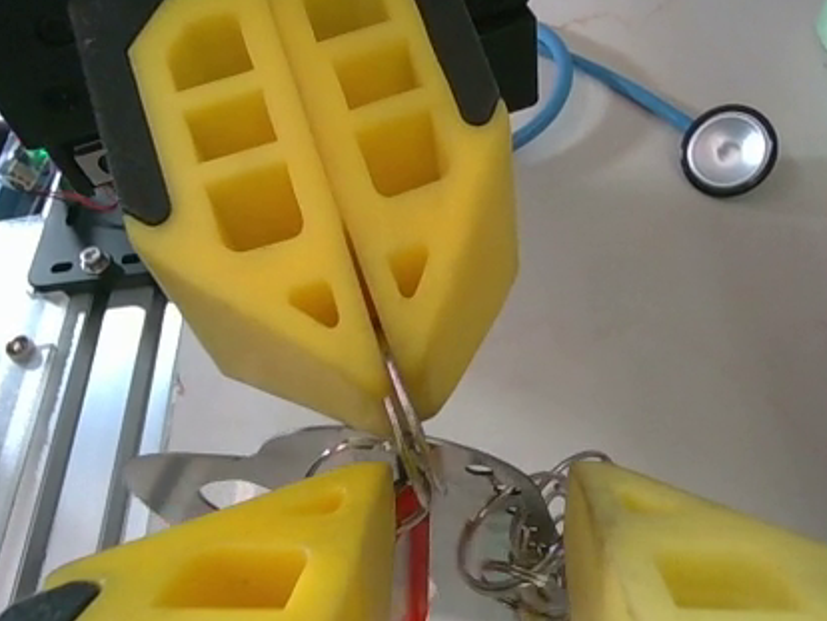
**Quick check: width of the round metal disc @ (728, 142) in millimeters?**
~43 millimeters

**Camera distance of the round metal disc @ (728, 142) in millimeters?**
~377 millimeters

